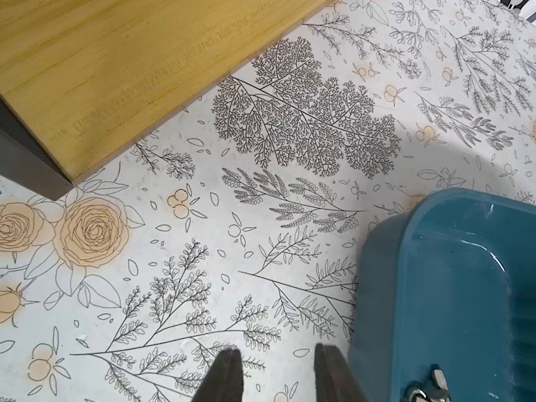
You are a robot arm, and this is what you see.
The separation between the fingertips and the flower-printed table cover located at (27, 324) measures 0.154 m.
